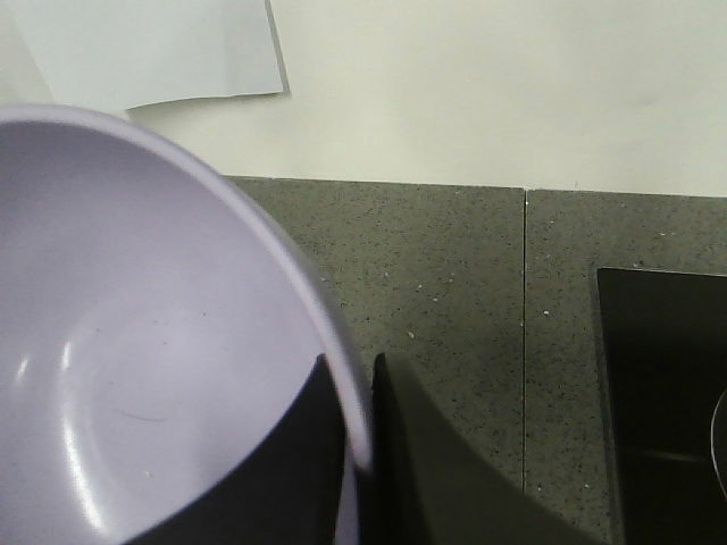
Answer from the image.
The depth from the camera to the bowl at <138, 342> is 156 millimeters.
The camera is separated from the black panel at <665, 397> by 405 millimeters.
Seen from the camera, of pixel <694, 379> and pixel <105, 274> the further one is pixel <694, 379>.
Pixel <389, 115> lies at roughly 541 millimeters from the camera.
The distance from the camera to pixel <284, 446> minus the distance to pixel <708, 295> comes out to -380 millimeters.
